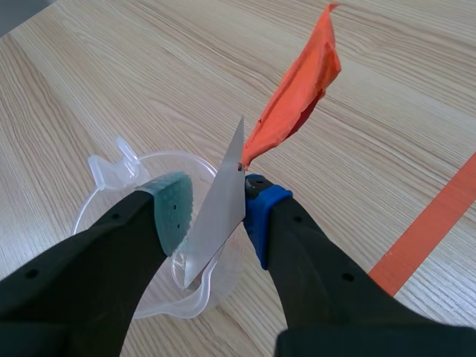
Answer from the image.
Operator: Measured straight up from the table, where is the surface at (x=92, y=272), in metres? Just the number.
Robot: 0.16
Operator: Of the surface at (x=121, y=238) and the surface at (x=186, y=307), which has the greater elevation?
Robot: surface at (x=121, y=238)
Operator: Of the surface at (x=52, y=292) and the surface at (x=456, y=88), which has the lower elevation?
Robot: surface at (x=456, y=88)
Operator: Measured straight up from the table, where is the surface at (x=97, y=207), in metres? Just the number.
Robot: 0.08
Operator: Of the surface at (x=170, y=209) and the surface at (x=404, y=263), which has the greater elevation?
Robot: surface at (x=170, y=209)
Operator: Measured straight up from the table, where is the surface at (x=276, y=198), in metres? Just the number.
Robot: 0.13
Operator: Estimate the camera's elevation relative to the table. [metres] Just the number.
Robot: 0.22
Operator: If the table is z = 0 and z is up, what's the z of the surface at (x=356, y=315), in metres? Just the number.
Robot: 0.16
